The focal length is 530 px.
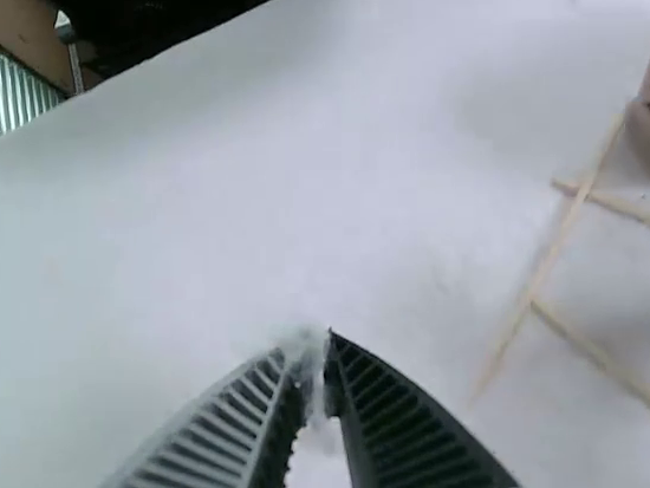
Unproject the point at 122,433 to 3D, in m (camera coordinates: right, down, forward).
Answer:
(-0.133, 0.124, 0.357)

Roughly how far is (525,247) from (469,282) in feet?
0.13

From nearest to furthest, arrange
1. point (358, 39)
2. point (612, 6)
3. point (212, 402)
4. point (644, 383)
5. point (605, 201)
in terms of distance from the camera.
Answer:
point (212, 402) < point (644, 383) < point (605, 201) < point (612, 6) < point (358, 39)

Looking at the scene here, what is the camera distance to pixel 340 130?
0.40 metres

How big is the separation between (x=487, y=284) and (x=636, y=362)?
0.288ft

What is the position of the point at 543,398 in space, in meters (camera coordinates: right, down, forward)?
(0.119, 0.085, 0.289)

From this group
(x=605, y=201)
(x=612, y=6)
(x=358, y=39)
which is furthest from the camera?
(x=358, y=39)

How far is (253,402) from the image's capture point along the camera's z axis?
107 mm

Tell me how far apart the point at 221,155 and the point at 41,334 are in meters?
0.19

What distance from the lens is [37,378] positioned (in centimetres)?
39.3

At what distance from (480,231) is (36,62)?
3.822 feet

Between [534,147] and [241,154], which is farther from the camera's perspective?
[241,154]

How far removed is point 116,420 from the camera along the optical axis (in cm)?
36.2

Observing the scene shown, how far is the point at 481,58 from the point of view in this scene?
383 millimetres

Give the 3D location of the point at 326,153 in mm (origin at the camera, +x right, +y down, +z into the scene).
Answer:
(1, -67, 393)

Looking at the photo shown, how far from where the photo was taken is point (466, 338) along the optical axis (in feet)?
1.03

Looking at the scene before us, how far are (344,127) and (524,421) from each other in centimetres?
23.3

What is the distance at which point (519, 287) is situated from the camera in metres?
0.32

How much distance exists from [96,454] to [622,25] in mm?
455

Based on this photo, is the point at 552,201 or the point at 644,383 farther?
the point at 552,201

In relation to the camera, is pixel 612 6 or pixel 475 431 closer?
pixel 475 431

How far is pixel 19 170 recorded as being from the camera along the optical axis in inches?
18.94

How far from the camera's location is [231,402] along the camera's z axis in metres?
0.10
